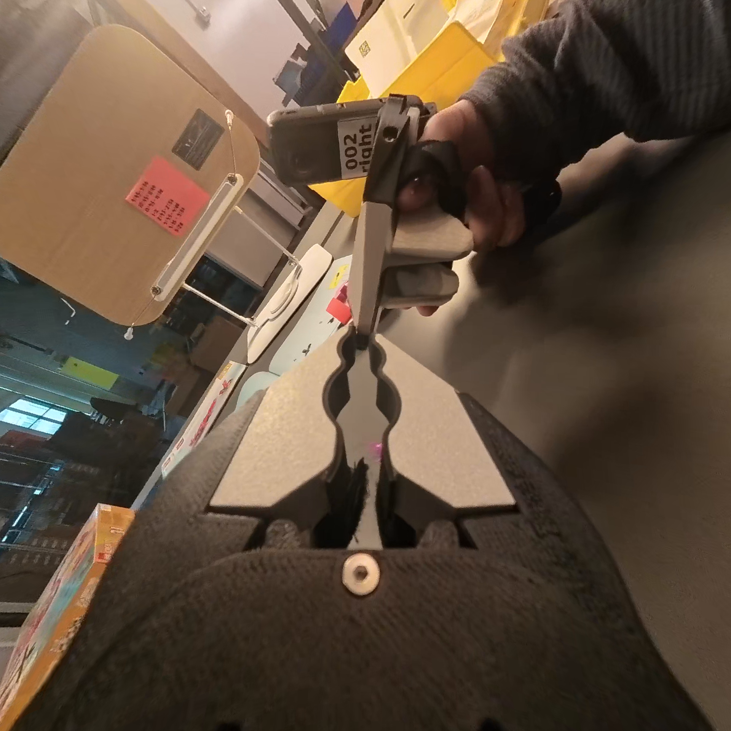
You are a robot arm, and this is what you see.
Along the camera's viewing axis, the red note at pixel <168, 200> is 434mm out.
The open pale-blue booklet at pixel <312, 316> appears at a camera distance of 421mm.
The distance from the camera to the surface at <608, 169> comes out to 193mm.
